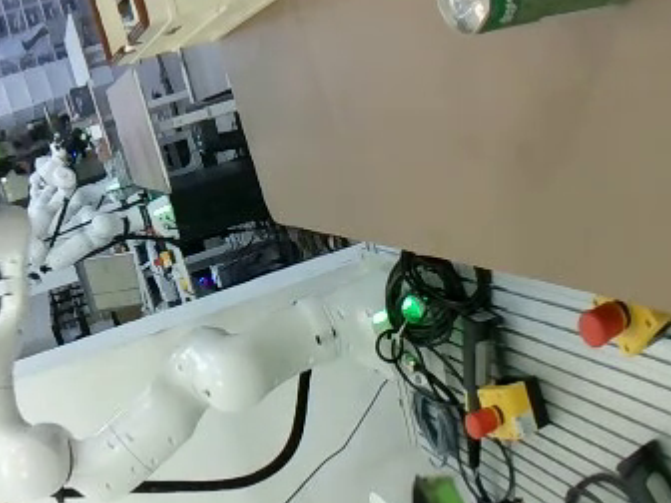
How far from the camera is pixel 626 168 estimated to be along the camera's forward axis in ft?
1.783

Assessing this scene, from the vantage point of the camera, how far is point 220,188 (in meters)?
2.837

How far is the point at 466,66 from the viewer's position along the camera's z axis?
0.681 metres

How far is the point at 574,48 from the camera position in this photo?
1.781ft

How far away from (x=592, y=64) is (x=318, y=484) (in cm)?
129.7

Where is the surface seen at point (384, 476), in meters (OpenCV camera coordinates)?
(0.127, 0.528, 1.673)

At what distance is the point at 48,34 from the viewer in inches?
197.76

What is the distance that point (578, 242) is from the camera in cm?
62.5

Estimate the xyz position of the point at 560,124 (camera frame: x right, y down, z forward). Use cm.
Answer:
(19.2, -10.6, 59.3)

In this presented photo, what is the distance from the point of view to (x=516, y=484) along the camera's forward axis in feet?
3.641

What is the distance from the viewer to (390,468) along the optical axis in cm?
168.0

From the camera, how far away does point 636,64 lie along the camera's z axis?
49.6 centimetres

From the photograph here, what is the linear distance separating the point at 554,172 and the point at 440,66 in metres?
0.170

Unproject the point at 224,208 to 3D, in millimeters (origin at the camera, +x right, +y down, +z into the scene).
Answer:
(-433, -171, 2844)

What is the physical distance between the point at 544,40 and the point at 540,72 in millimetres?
31
